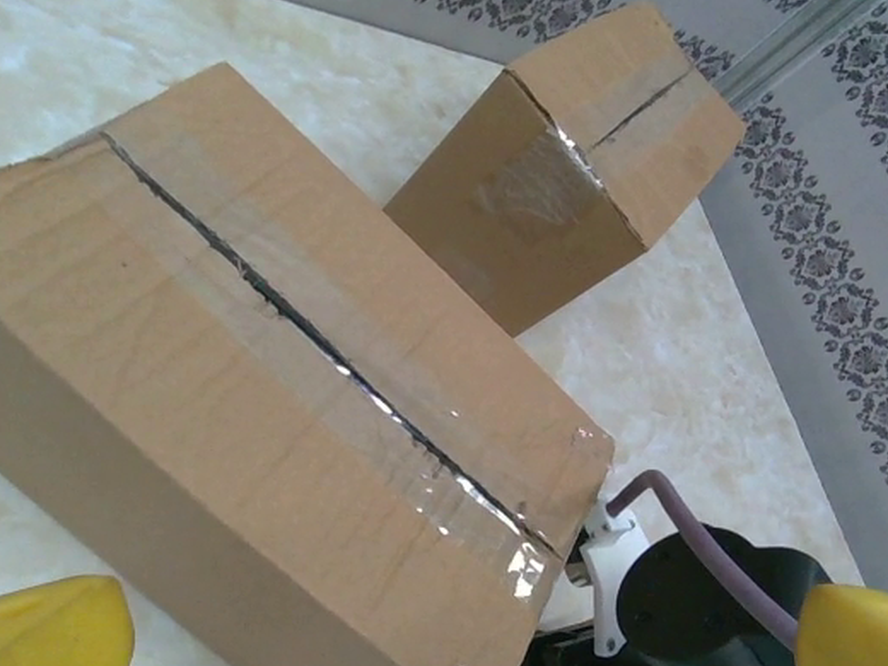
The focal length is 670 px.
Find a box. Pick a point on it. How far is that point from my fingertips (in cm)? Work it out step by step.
Where the fingertips would meet: pixel (464, 614), depth ≈ 9.4 cm
Box: pixel (186, 337), depth ≈ 21.2 cm
Ahead = object depth - fingertip depth = 21.2 - 9.4 = 11.8 cm
Right of the fingertips ≈ -8.7 cm
Down from the fingertips ≈ -4.4 cm
Distance = sqrt(ahead^2 + right^2 + down^2) = sqrt(11.8^2 + (-8.7)^2 + (-4.4)^2) = 15.3 cm
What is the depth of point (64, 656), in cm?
8.0
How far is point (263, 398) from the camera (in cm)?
21.9
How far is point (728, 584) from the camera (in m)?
0.223
